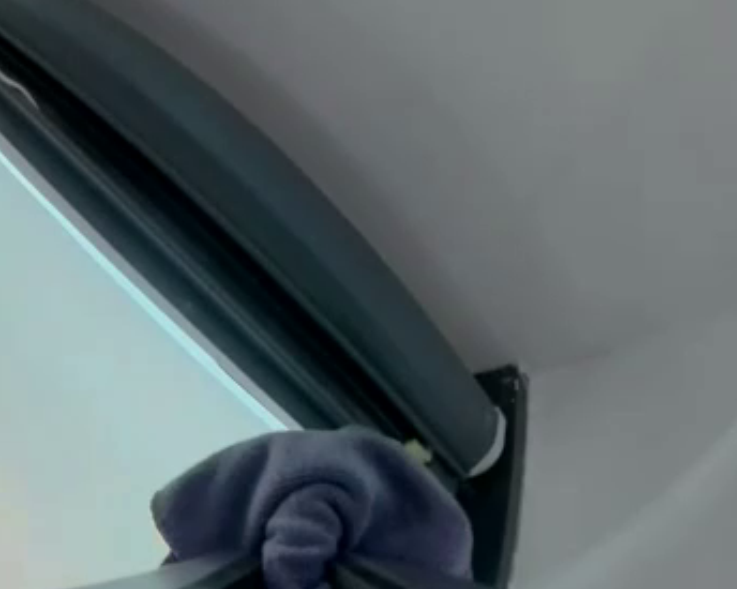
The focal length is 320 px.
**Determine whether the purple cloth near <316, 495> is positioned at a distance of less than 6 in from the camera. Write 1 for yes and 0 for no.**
1

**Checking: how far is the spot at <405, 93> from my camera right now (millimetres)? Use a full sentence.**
The spot at <405, 93> lies at roughly 188 mm from the camera.

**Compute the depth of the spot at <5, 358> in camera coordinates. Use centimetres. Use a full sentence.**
Along the camera's viewing axis, the spot at <5, 358> is 13.8 cm out.

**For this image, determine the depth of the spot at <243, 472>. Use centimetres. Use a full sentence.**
From the lens, the spot at <243, 472> is about 8.5 cm away.

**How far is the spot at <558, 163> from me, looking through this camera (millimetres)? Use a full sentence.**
The camera sees the spot at <558, 163> at a depth of 180 mm.

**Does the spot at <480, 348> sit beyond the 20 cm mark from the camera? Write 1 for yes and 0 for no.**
1

